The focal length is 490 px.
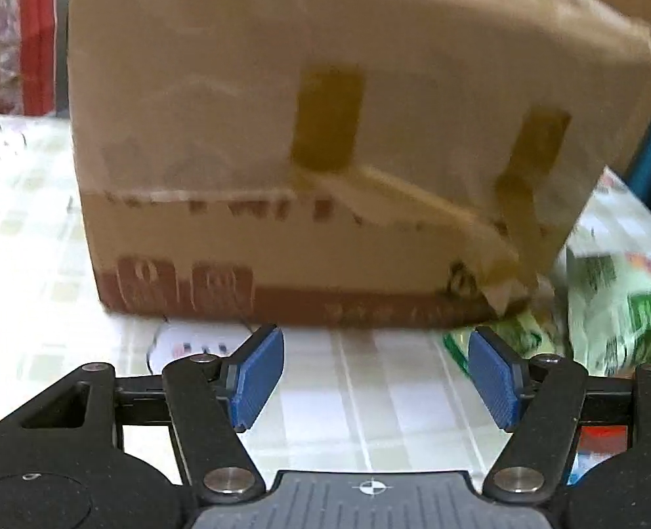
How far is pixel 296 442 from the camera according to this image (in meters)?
0.261

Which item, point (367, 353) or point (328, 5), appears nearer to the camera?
point (328, 5)

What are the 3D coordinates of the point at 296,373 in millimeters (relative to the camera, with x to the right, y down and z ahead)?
(-18, 65, 287)

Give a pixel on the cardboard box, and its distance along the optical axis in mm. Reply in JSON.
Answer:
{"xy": [332, 117], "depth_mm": 201}

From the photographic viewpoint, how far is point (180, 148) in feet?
0.675

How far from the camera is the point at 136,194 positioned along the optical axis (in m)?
0.222

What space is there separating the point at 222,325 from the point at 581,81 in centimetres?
24.5

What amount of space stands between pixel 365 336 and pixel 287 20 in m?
0.204

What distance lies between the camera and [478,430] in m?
0.286

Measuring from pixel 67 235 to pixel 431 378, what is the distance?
0.273 metres

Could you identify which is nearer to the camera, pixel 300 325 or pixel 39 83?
pixel 300 325

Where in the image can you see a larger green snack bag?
[640,308]

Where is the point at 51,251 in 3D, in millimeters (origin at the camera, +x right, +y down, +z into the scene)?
(-195, -5, 309)

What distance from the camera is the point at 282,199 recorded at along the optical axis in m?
0.231

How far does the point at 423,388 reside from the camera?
29.6cm

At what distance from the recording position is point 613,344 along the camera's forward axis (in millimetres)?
269

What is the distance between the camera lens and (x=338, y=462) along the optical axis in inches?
10.18

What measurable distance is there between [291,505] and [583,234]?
543mm
